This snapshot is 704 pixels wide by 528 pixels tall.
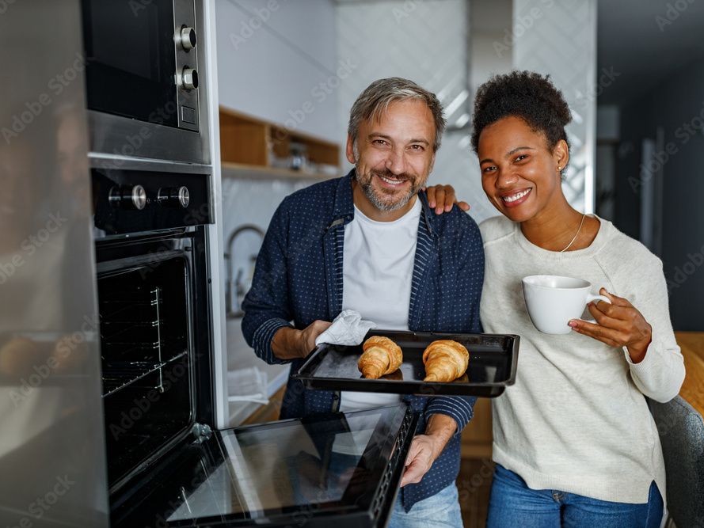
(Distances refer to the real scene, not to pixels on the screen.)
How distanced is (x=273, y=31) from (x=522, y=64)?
1.61 meters

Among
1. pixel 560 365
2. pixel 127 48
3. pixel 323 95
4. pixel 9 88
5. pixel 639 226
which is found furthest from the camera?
pixel 639 226

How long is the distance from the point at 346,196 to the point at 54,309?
2.69 feet

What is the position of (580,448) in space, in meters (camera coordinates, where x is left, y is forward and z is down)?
(-0.51, 1.30, 0.41)

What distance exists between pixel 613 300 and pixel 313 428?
597mm

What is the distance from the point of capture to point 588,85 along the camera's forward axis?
11.5 ft

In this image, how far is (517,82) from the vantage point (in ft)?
4.31

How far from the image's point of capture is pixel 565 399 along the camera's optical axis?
130cm

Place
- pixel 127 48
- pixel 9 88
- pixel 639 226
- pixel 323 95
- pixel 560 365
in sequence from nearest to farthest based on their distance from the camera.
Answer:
1. pixel 9 88
2. pixel 127 48
3. pixel 560 365
4. pixel 323 95
5. pixel 639 226

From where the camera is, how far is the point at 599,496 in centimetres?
129

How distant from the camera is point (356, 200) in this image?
4.74ft

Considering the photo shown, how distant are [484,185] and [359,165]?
0.93ft

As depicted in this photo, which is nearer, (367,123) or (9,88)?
(9,88)

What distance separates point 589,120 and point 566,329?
277 cm

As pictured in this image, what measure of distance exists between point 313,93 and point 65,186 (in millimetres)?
2913

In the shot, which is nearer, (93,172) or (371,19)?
(93,172)

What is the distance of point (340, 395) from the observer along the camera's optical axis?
54.9 inches

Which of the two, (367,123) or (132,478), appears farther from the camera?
(367,123)

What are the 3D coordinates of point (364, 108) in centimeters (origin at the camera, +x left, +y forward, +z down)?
(-3, 133, -35)

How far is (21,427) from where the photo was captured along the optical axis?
73cm

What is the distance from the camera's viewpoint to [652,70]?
5604 millimetres

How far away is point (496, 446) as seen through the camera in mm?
1454

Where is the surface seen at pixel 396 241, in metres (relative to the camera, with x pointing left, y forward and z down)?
(-0.11, 1.40, -0.05)
